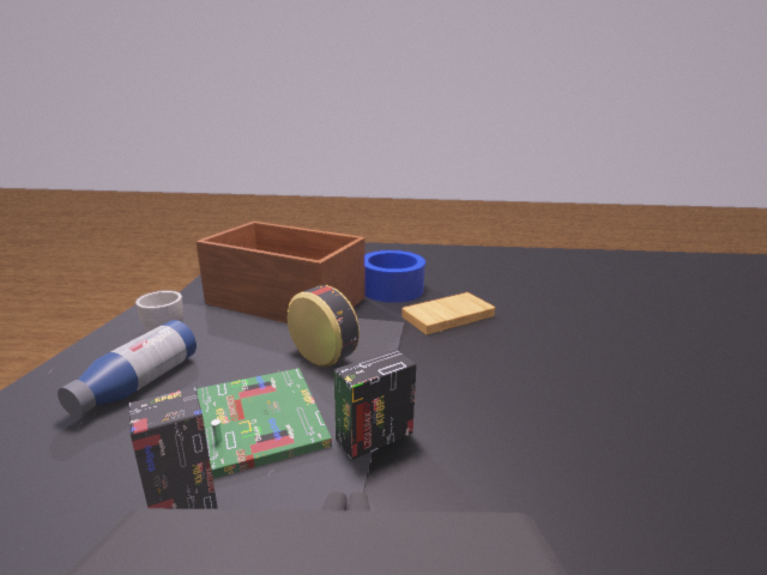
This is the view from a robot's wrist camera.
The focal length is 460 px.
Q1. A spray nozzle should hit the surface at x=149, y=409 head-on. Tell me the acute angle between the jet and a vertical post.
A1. 0 degrees

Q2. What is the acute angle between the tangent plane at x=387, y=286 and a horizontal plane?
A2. 90 degrees

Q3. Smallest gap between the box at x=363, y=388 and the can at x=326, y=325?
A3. 81 millimeters

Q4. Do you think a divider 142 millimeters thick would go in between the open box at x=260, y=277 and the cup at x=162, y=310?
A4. No

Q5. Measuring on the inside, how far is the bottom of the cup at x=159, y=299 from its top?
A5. 44 millimeters

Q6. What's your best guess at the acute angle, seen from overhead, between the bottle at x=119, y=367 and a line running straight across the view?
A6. 67 degrees

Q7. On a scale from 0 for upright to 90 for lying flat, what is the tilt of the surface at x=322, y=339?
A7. 0 degrees

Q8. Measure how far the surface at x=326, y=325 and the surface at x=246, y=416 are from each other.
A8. 116 millimeters

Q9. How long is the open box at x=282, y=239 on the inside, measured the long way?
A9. 182 millimeters

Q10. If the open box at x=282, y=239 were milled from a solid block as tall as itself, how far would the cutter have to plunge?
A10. 87 millimeters

